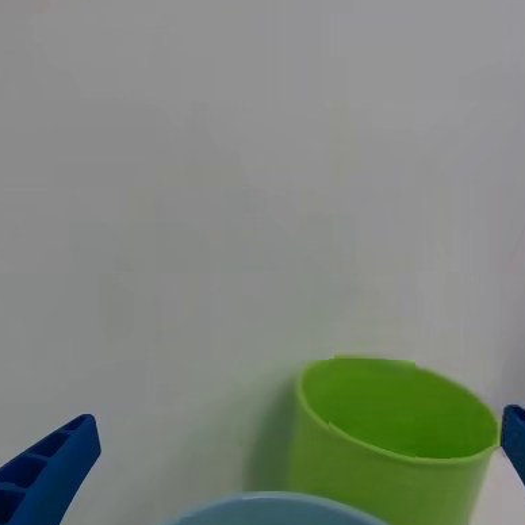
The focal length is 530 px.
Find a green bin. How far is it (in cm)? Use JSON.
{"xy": [436, 482], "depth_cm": 36.4}
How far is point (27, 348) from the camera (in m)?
0.291
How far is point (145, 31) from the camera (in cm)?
27.8
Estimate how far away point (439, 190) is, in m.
0.521
